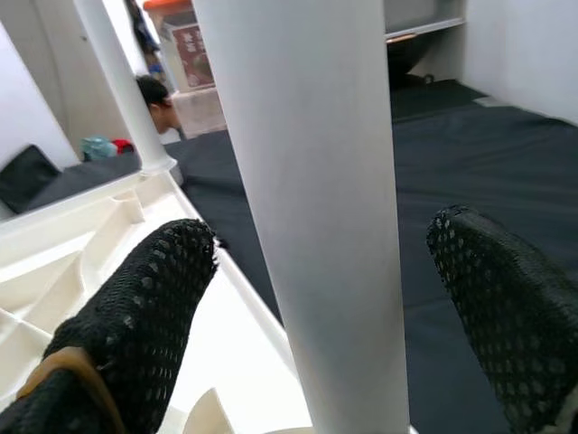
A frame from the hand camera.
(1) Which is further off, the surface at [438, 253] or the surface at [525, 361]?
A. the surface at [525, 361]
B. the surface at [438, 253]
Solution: B.
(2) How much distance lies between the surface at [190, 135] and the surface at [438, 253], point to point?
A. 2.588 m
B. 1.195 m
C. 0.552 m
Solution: B.
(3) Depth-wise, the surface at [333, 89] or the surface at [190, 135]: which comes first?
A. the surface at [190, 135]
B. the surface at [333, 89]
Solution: B.
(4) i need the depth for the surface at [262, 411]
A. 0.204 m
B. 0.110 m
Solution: A.
